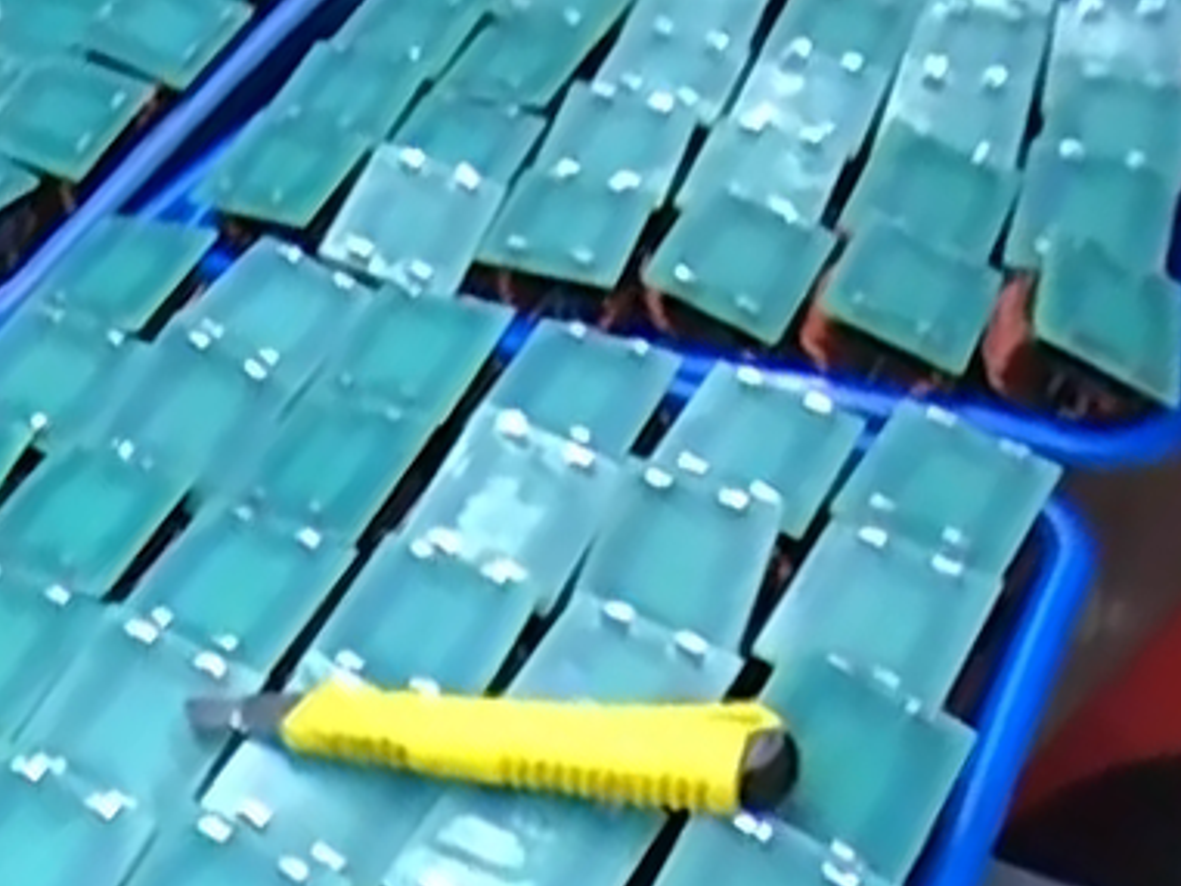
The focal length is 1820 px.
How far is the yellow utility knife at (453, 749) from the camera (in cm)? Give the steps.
Opposite edges: (193, 729), (799, 760)
Actual size across the view ~ 13.4 cm
Size in pixels = sqrt((799 - 193)**2 + (760 - 729)**2) = 607 px
Depth = focal length * actual size / size in pixels = 1820 * 13.4 / 607 = 40.2 cm
